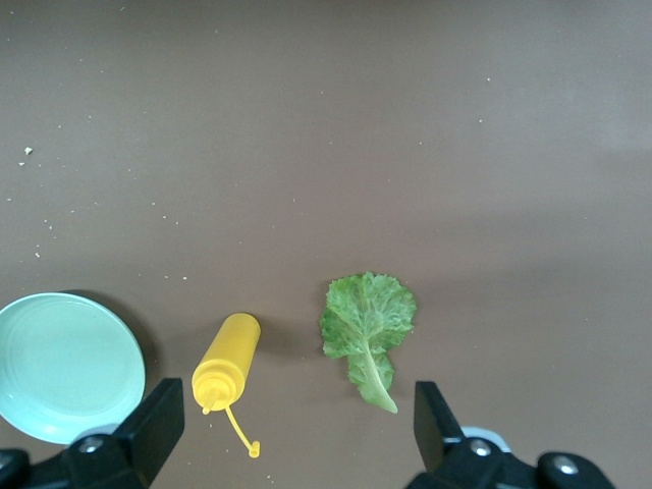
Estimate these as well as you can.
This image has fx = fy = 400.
### Which edge should a side-to-side scan start from, left or right, if the lettuce is meant to come ahead of the bottle @ (220, 374)?
A) left
B) right
B)

### If the bottle @ (220, 374) were knocked straight sideways toward the closer of the photo's left and right edges, which edge would it head for, left or right?
A) right
B) left
B)

### Seen from the wrist camera, if the arm fetches the lettuce and brings it back to the gripper's starting point, is the trip out a move to the left?
A) no
B) yes
A)

